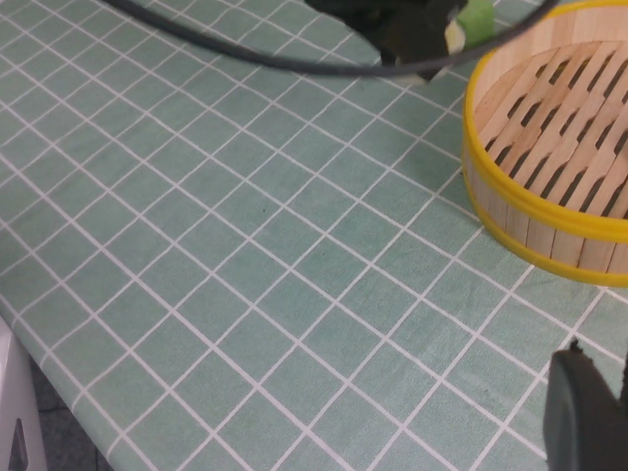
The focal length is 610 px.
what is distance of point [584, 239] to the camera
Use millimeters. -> about 373 mm
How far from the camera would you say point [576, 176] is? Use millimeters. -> about 429 mm
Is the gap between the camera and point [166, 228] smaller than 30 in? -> yes
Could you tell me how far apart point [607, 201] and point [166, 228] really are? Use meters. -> about 0.351 m
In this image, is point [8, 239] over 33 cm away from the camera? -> yes
